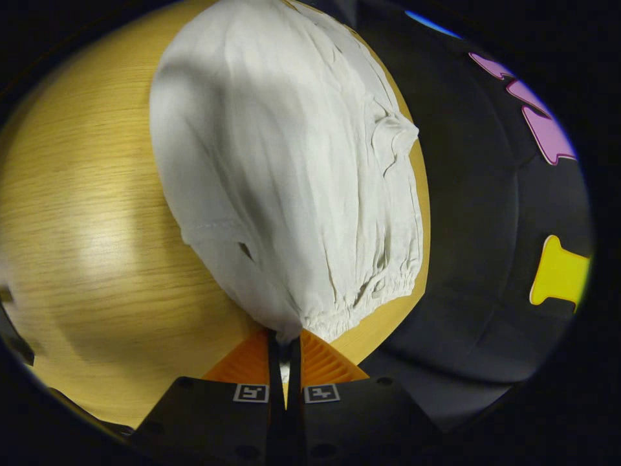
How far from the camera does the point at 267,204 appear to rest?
0.377 feet

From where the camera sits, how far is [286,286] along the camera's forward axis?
12.9 centimetres

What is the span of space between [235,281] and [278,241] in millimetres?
37

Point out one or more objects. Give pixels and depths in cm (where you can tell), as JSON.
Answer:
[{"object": "table", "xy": [83, 226]}, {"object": "trousers", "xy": [290, 181], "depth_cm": 12.3}, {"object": "gathered waistband", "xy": [374, 294], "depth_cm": 20.6}]

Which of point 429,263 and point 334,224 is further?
point 429,263

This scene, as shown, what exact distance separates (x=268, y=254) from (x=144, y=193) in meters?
0.079

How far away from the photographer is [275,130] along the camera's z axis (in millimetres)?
114

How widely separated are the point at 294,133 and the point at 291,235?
0.078m

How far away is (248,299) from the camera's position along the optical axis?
10.9cm

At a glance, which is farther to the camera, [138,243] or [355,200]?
[355,200]

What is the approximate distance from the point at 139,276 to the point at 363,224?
0.174m

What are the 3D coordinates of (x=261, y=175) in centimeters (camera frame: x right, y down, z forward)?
(-2.7, -3.7, 11.0)

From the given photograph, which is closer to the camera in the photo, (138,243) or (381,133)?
(138,243)

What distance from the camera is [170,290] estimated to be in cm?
8.3

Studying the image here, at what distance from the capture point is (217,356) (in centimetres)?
10.0

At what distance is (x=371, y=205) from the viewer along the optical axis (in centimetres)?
19.5

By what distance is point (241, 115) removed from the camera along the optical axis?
98 millimetres

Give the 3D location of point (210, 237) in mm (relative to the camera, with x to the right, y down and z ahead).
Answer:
(-49, 2, 93)
